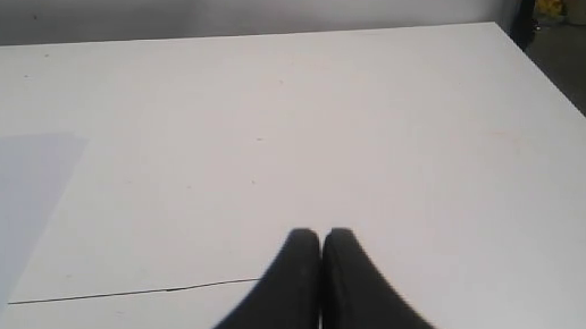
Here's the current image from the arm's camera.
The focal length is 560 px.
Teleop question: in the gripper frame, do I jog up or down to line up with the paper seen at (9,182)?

down

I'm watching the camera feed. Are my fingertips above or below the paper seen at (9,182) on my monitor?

below

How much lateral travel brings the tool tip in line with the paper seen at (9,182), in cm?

left by 23.5 cm

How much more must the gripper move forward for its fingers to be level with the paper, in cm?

30.5 cm

